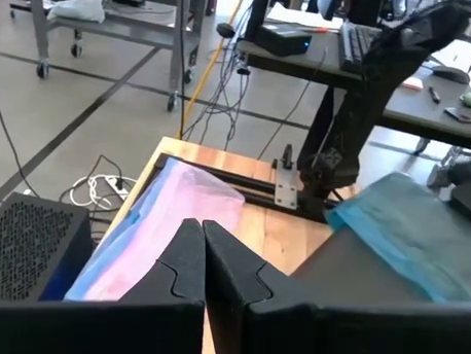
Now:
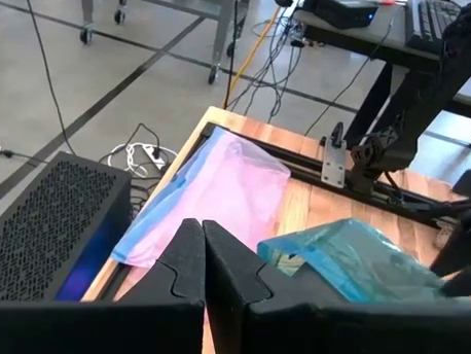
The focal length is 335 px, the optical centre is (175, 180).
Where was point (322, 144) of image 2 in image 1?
[274, 167]
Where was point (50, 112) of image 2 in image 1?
[5, 151]
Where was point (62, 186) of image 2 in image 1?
[16, 229]
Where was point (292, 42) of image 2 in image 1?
[238, 70]
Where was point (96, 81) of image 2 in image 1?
[54, 115]
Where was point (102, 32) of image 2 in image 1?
[59, 66]
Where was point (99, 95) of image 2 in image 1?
[58, 128]
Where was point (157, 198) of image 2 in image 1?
[111, 236]
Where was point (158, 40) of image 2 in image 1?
[117, 71]
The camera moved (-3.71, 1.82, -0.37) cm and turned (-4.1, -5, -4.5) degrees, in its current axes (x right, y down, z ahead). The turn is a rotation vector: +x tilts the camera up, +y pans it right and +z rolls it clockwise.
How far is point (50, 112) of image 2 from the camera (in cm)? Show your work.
Match in image 1: (5, 151)
Lens distortion: small
Without the rotation = (5, 151) rotated by (4.1, 5, 4.5) degrees = (42, 116)
Shift in x = 42 - 50 = -8 px, too small to triangulate
Depth ≈ 216.3 cm
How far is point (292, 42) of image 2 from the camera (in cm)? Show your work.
Match in image 1: (238, 70)
Lens distortion: small
Without the rotation = (238, 70) rotated by (4.1, 5, 4.5) degrees = (281, 47)
Shift in x = 281 - 292 = -11 px
Pixels from centre = 281 - 175 = 106 px
Depth = (focal length × move right - pixels from centre × move ahead) / shift = (335 × (-3.71) - 106 × (-0.37)) / (-11) = (-1242.85 - (-39.22)) / (-11) = -1203.63 / (-11) = 109.4 cm
